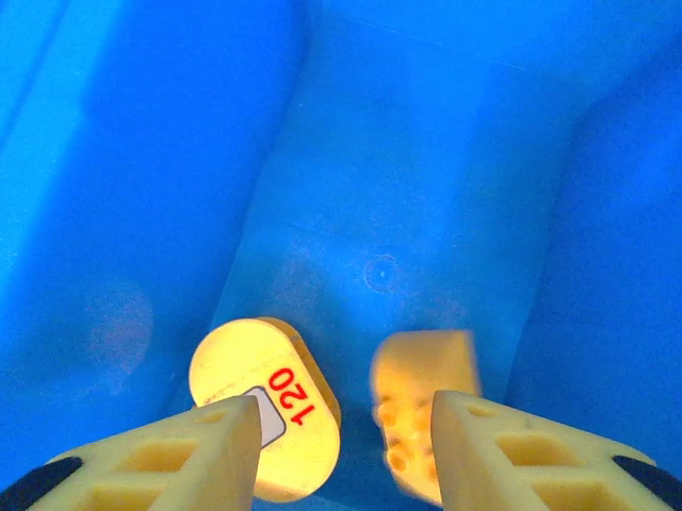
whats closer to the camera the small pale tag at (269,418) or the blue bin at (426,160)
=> I'd say the small pale tag.
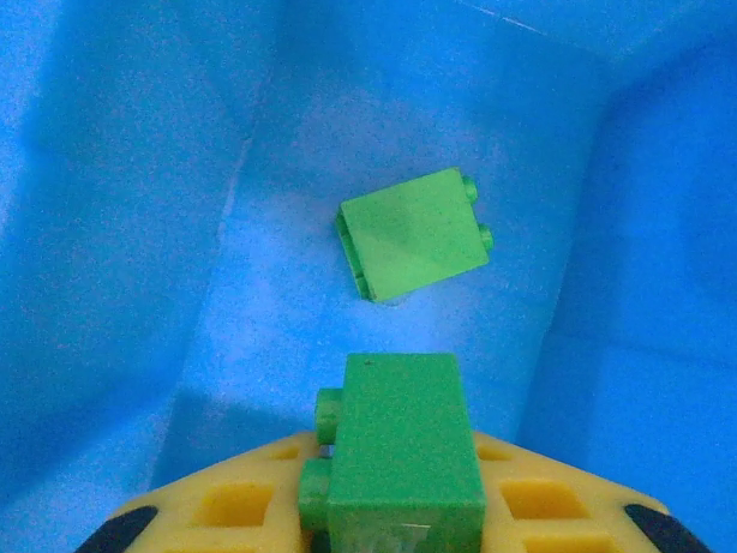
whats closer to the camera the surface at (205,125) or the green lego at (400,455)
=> I'd say the green lego at (400,455).
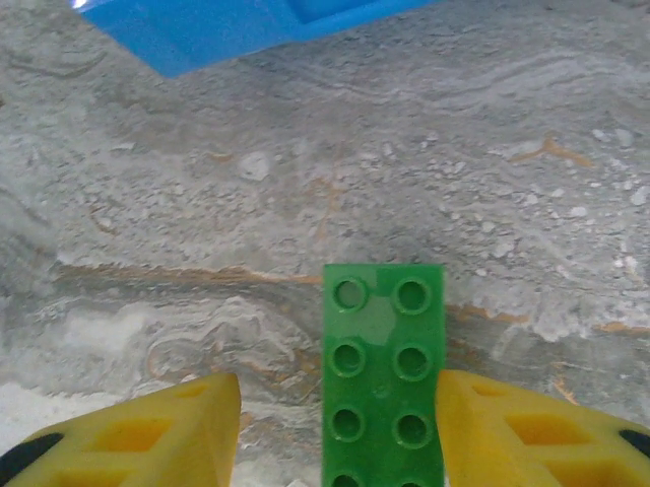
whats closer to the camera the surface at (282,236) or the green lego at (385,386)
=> I'd say the green lego at (385,386).
